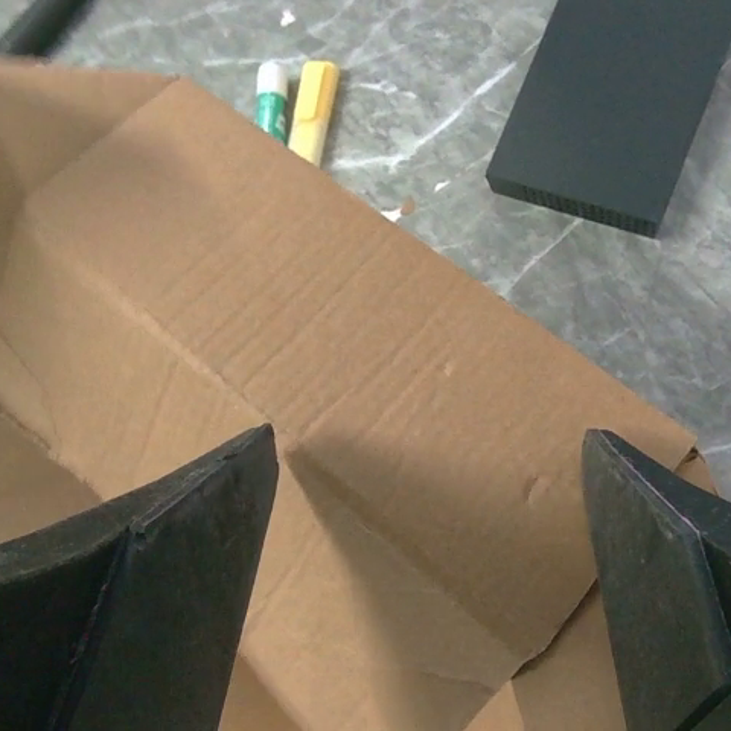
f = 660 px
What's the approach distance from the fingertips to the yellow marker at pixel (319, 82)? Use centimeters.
33.0 cm
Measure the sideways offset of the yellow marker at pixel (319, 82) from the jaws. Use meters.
0.083 m to the left
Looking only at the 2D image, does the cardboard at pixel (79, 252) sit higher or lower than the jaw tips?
higher
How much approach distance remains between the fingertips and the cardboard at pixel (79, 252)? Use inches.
2.1 in
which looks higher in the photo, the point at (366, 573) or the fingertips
the fingertips
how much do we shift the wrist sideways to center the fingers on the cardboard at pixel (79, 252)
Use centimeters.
9.4 cm to the left
